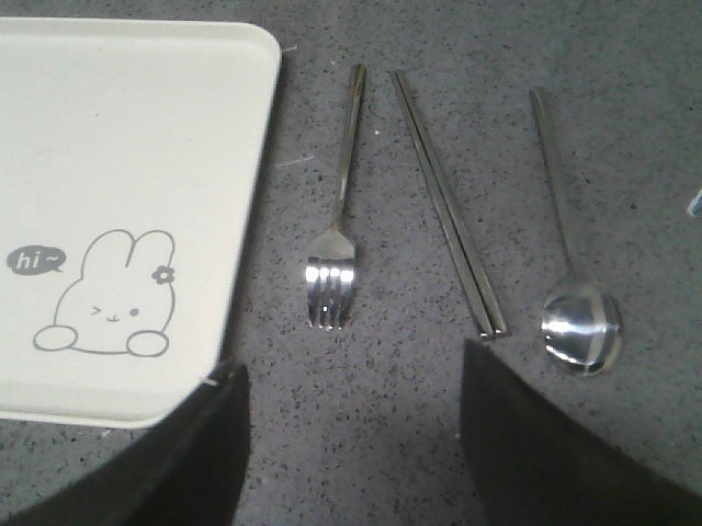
(1) From the camera's point of view, which is nearer: the spot at x=250, y=26 or the spot at x=327, y=213?
Solution: The closer one is the spot at x=327, y=213.
(2) Going by depth from the camera, is the spot at x=68, y=56 the nearer one relative to the spot at x=226, y=182?
Solution: No
(3) Which is further off, the spot at x=602, y=290 or the spot at x=155, y=148?
Solution: the spot at x=155, y=148
(4) How far away from the viewer does the spot at x=324, y=122 sit? (Unit: cm)
Solution: Approximately 33.5 centimeters.
(5) Tell me how far it is between the spot at x=250, y=26 and the spot at x=226, y=182. (Unit: cm)
Solution: Straight line: 11.8 centimeters.
(6) Can you estimate how far the spot at x=327, y=213 is from the spot at x=155, y=148? (Unit: cm)
Solution: About 11.6 centimeters apart.
